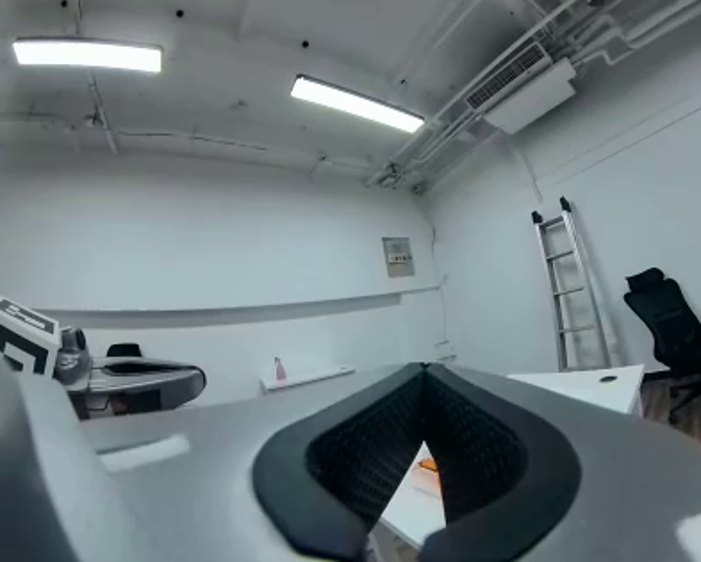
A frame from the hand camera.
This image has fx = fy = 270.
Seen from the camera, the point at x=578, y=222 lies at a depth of 5.7ft.
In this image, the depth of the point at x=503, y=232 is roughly 8.1ft.
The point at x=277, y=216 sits 9.1ft from the camera.
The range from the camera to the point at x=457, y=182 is 9.9ft.
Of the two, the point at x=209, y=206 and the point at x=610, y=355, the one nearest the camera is the point at x=610, y=355.
